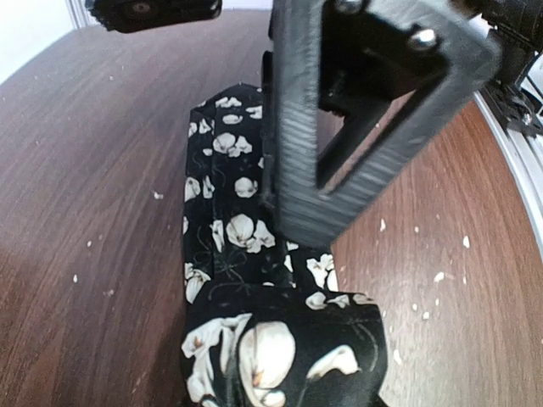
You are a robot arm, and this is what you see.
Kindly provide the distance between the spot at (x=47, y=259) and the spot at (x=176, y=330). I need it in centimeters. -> 9.5 cm.
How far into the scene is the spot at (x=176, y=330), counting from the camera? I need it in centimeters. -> 11.2 cm.
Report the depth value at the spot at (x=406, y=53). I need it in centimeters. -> 6.3 cm.
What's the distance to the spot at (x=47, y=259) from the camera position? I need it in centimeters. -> 12.7 cm.
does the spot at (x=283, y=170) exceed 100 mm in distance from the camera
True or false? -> False.
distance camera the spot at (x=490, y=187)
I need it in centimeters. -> 16.4 cm.
